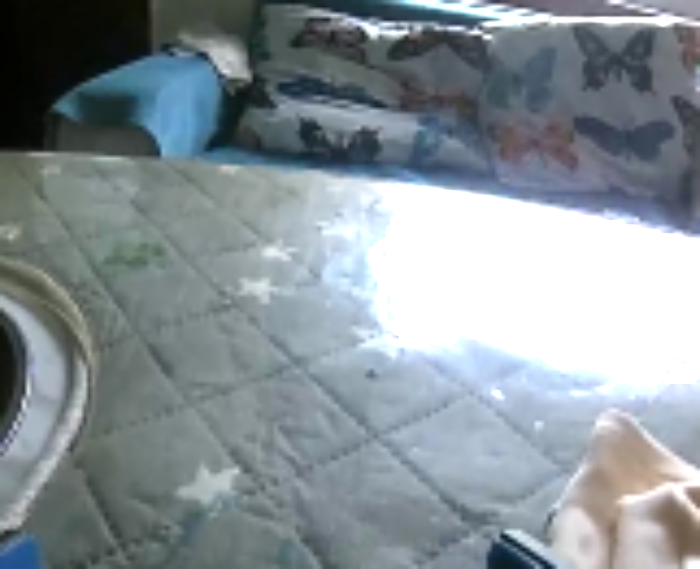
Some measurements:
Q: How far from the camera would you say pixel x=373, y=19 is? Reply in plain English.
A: In this image, the depth of pixel x=373, y=19 is roughly 1.785 m.
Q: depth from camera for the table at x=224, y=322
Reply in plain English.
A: The photo places the table at x=224, y=322 at a depth of 0.323 m.
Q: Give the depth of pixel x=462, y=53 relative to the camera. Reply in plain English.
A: The camera is separated from pixel x=462, y=53 by 1.658 m.
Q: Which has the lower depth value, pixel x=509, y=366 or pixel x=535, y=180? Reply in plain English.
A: Between pixel x=535, y=180 and pixel x=509, y=366, the nearer to the camera turns out to be pixel x=509, y=366.
